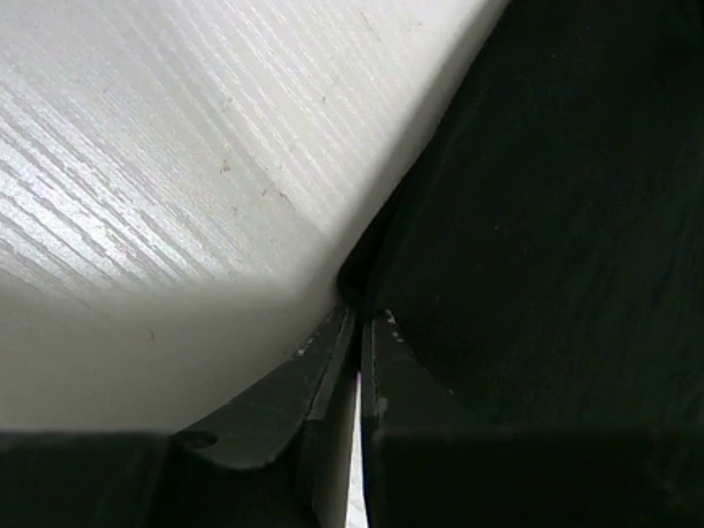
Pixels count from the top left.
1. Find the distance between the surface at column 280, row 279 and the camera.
13.8 cm.
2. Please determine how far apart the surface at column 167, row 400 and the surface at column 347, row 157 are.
6.6 cm.
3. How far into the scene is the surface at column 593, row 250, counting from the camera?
25.0 cm.
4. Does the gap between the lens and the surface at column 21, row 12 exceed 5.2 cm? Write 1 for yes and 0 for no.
1
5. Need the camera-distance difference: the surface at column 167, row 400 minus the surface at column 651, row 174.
-16.1 cm.
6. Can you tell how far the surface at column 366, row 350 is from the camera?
11.4 cm.
